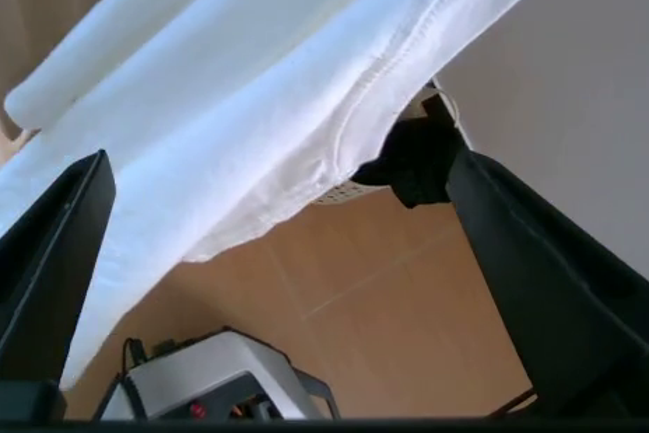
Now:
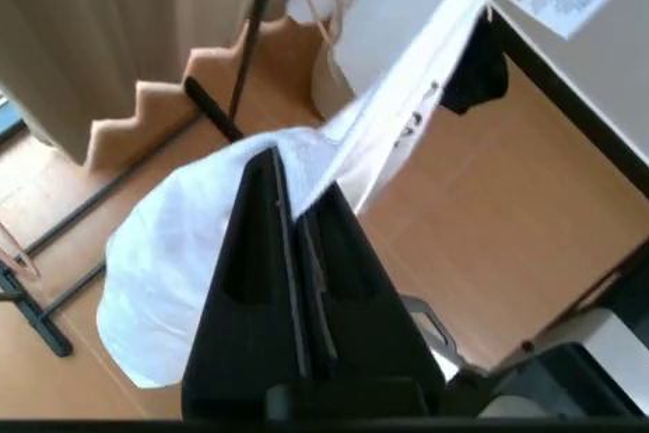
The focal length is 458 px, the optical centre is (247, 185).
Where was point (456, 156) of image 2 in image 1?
[391, 251]
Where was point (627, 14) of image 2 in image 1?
[567, 164]
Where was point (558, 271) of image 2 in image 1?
[460, 392]
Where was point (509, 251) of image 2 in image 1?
[419, 359]
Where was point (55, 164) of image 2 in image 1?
out of view
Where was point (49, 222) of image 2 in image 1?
out of view
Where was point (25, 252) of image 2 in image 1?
out of view
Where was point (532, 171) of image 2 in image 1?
[456, 286]
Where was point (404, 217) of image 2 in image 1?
[328, 297]
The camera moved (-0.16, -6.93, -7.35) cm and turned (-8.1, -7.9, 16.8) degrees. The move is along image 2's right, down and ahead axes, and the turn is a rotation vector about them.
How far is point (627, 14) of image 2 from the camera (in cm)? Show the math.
Match in image 1: (567, 164)
Lens distortion: too large to triangulate
Estimated depth ≈ 127.0 cm
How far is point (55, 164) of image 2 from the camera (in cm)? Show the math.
Match in image 1: out of view, so can't triangulate
Estimated depth ≈ 132.0 cm
